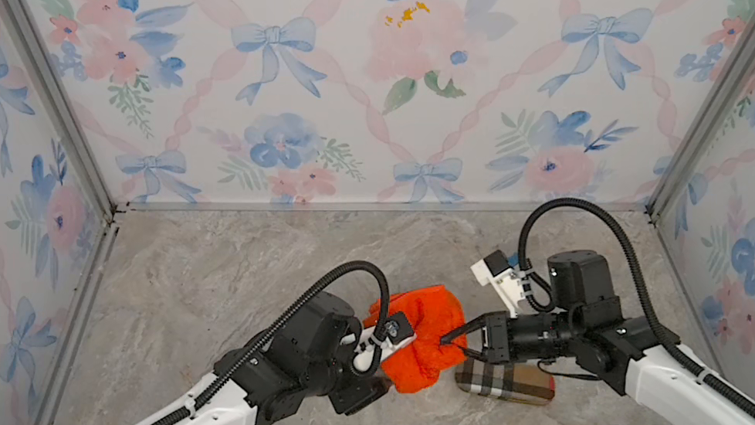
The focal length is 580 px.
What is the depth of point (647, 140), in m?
1.15
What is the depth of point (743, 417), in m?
0.50
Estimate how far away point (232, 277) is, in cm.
111.3
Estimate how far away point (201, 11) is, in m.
0.95
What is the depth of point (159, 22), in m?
0.96
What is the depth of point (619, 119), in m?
1.11
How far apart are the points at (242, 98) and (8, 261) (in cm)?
48.3
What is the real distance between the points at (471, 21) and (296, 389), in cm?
69.5
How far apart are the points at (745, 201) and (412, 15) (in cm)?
67.2
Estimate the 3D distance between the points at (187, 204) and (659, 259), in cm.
98.9
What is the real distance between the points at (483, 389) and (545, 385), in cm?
10.1
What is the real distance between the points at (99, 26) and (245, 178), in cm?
38.6
